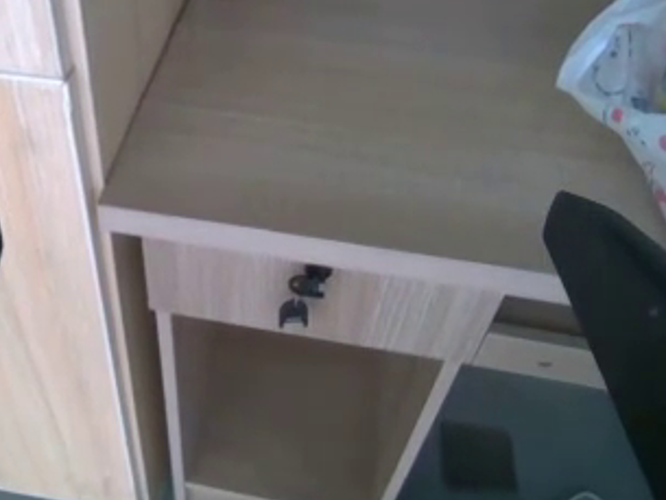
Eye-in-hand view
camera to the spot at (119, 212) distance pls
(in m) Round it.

0.51 m

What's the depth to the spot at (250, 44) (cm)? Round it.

66 cm

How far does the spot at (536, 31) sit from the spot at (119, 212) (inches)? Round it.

18 in

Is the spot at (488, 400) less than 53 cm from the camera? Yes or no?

no

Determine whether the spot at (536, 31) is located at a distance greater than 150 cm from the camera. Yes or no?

no

